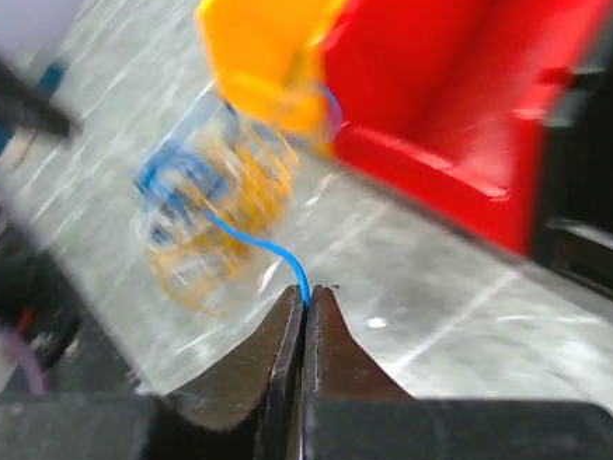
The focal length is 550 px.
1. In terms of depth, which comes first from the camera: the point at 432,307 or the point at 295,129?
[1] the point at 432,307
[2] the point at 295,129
[1]
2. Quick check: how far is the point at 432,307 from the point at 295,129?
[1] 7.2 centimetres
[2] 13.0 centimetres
[2]
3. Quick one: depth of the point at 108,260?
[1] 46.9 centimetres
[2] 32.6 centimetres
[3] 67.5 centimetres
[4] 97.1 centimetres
[1]
